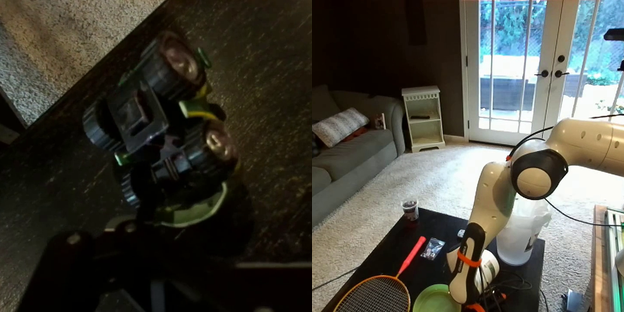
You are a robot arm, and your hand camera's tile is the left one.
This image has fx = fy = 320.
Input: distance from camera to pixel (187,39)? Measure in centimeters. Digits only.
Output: 20.6
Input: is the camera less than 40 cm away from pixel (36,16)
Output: no
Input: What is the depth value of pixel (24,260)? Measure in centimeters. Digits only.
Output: 19.1
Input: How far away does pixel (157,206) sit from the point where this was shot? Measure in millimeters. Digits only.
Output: 133
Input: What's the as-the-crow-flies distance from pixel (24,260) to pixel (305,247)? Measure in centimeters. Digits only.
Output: 15.7
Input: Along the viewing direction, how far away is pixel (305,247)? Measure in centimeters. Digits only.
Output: 15.7
